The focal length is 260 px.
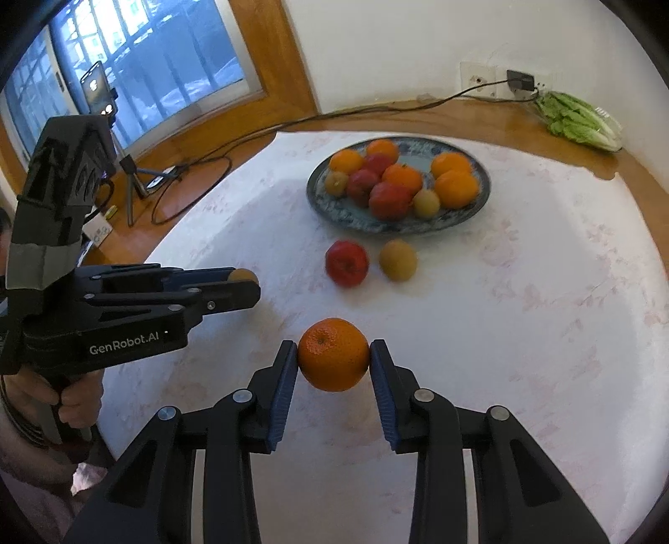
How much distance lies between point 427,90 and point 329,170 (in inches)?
15.86

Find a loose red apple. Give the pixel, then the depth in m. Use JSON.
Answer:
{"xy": [347, 263], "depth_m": 0.165}

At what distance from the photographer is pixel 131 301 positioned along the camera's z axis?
0.308ft

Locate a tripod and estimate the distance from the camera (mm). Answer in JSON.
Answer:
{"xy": [129, 167], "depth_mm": 387}

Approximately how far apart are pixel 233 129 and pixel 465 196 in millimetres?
542

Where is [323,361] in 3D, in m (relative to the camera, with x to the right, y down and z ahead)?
(-0.005, 0.035, 0.108)

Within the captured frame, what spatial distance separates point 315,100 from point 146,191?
1.508 ft

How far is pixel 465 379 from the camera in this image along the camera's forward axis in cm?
12.6

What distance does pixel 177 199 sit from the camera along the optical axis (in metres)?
0.400

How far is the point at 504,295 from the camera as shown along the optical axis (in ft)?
0.485

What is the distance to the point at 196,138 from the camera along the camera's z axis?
1.645ft

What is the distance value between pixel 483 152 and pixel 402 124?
0.542 feet

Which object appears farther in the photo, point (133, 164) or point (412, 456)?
point (133, 164)

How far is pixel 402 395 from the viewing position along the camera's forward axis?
7.9 cm

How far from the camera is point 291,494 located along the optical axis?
10.8 cm

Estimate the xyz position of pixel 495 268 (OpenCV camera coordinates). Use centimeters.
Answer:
(11.8, -0.9, 16.2)

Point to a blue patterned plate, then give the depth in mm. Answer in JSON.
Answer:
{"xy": [483, 197], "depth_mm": 182}

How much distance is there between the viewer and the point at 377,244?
200 mm

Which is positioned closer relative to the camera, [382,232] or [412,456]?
[412,456]

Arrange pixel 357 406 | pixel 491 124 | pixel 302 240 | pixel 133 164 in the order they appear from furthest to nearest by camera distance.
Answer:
pixel 133 164
pixel 491 124
pixel 302 240
pixel 357 406

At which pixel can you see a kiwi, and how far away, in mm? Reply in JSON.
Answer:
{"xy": [398, 260], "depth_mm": 164}
